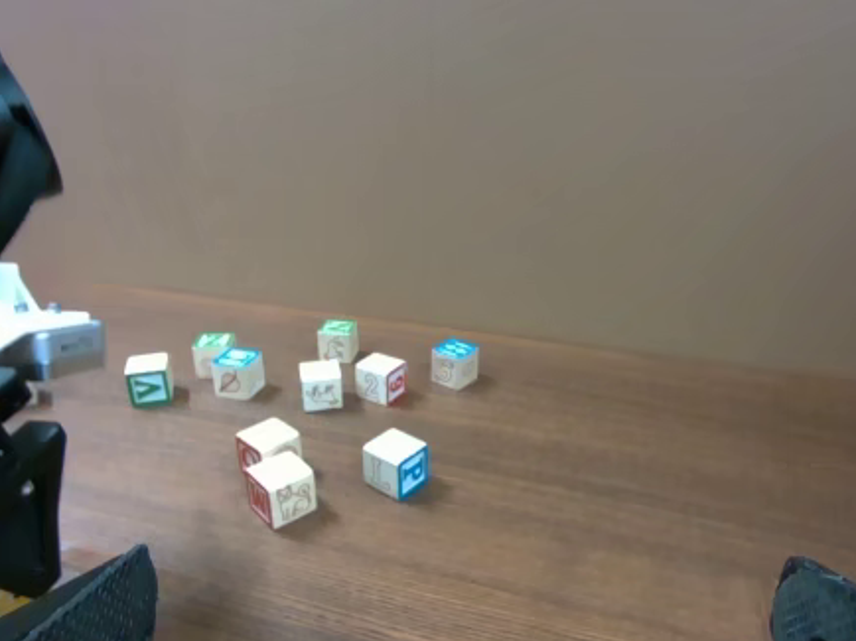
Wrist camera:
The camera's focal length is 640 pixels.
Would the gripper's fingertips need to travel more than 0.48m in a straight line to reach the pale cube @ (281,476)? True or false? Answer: false
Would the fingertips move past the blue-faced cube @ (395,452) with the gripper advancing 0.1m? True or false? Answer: false
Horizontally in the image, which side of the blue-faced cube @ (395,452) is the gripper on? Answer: right
